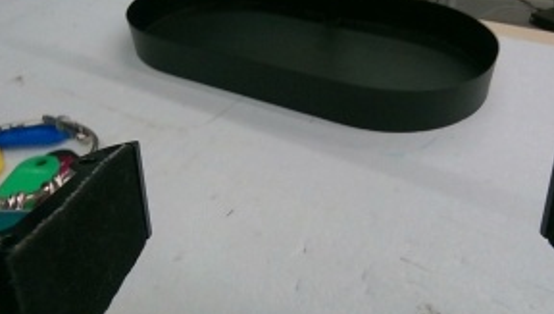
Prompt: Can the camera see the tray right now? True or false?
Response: True.

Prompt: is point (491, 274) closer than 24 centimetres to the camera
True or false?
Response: True.

